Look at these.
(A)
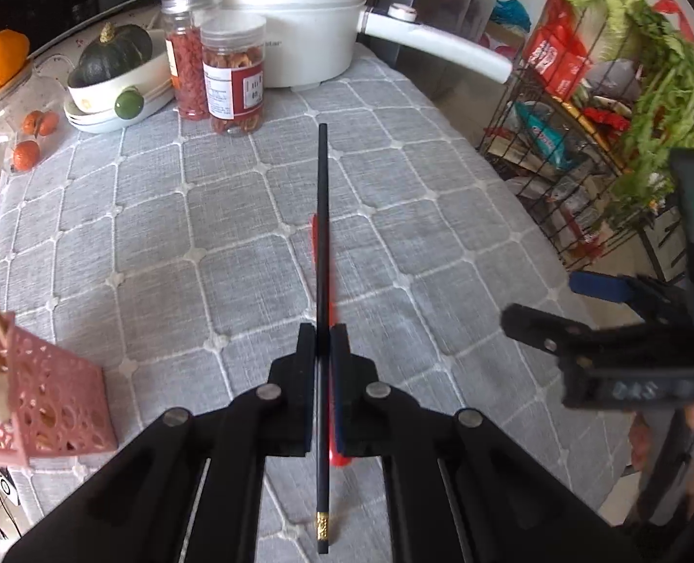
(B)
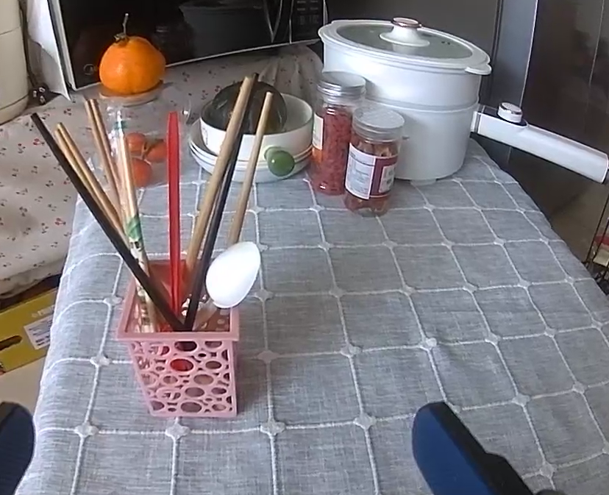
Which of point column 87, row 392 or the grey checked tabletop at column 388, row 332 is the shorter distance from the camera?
point column 87, row 392
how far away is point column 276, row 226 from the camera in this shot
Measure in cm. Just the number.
50.2
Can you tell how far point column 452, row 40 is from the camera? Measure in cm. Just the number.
58.2
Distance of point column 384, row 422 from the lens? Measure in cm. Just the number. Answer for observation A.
6.9
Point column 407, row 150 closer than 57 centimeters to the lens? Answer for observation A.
Yes.
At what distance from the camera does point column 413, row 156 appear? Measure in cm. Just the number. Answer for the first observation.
28.5
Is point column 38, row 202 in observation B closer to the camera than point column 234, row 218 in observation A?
No.
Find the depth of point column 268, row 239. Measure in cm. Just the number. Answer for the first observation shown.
21.9
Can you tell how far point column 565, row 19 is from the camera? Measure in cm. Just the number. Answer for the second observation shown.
65.0
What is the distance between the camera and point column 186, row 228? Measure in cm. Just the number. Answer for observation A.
20.8
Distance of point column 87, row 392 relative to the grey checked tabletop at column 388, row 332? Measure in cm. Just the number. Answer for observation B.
26.2
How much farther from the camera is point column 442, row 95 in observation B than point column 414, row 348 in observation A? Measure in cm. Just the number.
29.8
